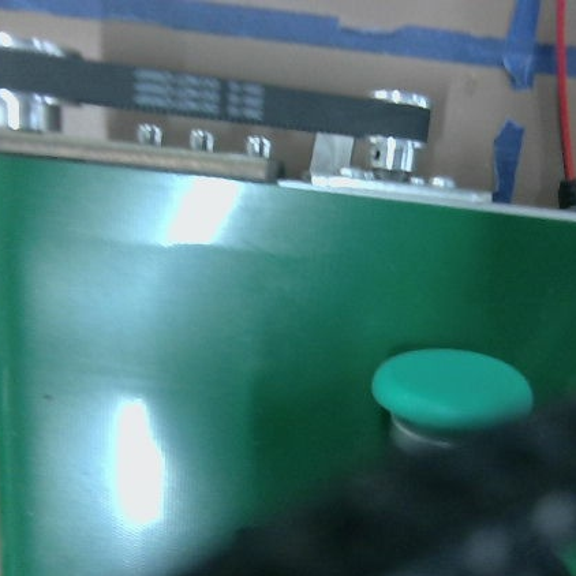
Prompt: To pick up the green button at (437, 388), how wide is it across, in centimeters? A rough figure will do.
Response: approx. 2 cm

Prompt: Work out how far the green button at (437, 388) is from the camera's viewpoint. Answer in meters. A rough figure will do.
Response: approx. 0.16 m

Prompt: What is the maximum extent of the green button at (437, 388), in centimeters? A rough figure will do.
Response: approx. 4 cm

